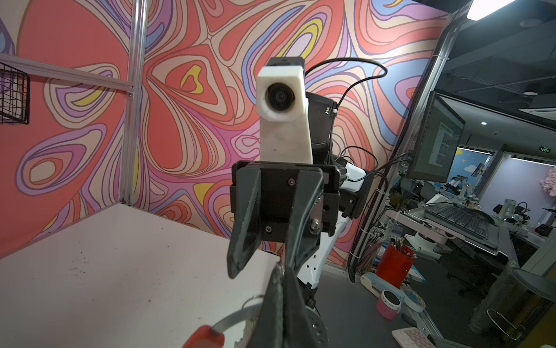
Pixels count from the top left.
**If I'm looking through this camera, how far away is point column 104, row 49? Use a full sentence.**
Relative to the camera, point column 104, row 49 sits at a depth of 629 mm.

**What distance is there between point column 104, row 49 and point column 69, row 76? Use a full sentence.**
Measured in 3D, the distance from point column 104, row 49 to point column 69, row 76 is 150 mm.

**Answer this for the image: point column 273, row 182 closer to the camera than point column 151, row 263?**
yes

